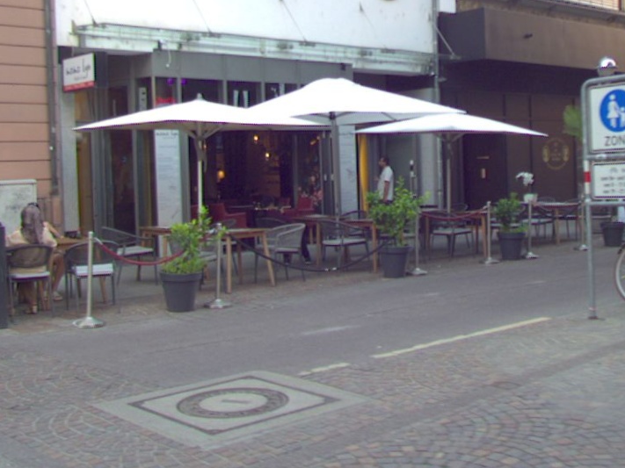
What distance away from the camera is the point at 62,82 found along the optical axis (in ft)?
42.8

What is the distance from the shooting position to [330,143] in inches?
660

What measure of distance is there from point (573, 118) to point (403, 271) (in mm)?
8445

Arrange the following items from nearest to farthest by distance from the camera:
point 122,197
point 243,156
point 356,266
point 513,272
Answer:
point 513,272, point 356,266, point 122,197, point 243,156

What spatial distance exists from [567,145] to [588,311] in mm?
14140

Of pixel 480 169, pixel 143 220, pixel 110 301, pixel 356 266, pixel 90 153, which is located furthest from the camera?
pixel 480 169

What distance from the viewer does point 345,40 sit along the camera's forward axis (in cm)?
1677

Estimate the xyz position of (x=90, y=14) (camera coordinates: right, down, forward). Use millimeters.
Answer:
(-3363, -3260, 13340)

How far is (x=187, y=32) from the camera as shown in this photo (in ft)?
47.1

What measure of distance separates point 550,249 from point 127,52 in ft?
26.2

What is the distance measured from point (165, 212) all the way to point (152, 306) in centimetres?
451

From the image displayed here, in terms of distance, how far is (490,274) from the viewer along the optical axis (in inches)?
486

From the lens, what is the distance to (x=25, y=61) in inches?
499

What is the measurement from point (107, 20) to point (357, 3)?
17.7 feet

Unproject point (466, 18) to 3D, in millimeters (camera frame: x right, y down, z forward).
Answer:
(3238, -4425, 18106)

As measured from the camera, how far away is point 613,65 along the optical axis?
1825 cm

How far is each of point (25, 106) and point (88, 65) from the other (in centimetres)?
115

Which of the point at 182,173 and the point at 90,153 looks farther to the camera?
the point at 90,153

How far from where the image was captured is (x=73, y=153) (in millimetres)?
13225

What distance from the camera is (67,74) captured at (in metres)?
12.9

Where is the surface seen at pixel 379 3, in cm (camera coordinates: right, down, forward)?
(134, -450, 1732)

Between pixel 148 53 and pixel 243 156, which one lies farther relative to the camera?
pixel 243 156

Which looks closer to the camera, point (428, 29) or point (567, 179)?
point (428, 29)
